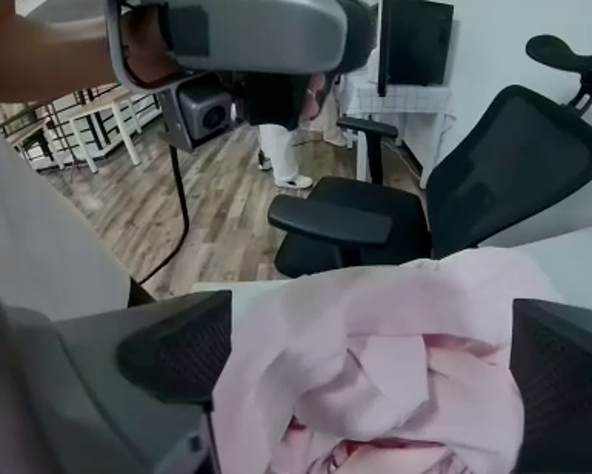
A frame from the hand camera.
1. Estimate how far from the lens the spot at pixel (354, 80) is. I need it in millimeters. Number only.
1067
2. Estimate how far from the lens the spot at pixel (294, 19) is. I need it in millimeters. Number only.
65
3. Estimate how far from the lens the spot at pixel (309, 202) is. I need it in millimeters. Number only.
466
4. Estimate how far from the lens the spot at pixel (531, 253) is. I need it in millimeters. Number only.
262
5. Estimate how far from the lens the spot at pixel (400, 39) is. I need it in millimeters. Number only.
827
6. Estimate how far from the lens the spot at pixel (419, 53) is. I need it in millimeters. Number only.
860
